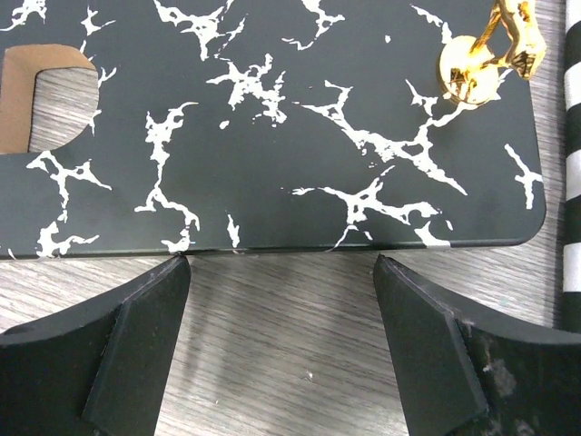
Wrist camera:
1. how far is the hand from the striped cloth @ (x=572, y=256) at the finger tips
A. 115 millimetres
B. 81 millimetres
A.
